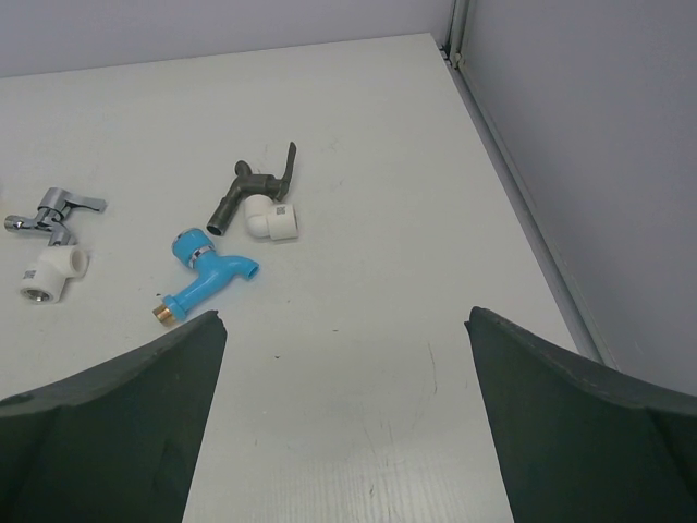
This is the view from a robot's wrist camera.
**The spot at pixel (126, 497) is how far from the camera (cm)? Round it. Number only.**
9

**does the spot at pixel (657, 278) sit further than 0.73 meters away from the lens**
No

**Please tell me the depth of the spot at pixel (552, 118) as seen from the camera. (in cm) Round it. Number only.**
48

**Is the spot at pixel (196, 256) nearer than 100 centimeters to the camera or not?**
Yes

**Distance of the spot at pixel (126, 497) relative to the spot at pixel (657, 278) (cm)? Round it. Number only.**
42

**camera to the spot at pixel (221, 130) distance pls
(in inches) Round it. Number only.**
23

